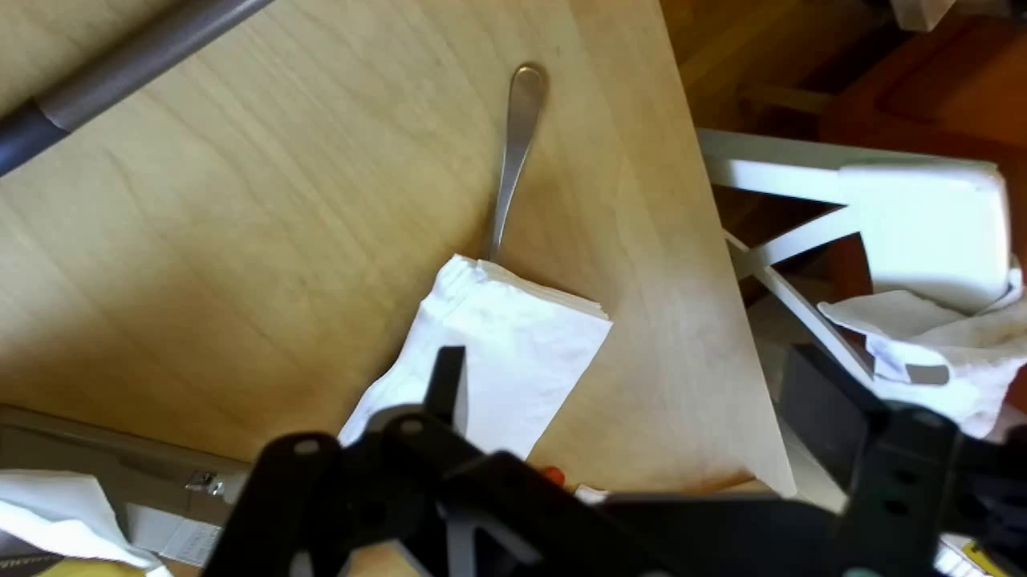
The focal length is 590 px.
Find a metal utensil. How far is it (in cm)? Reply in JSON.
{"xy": [518, 151], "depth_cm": 37.5}
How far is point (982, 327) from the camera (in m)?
0.459
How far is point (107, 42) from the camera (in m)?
0.261
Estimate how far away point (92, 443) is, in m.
0.322
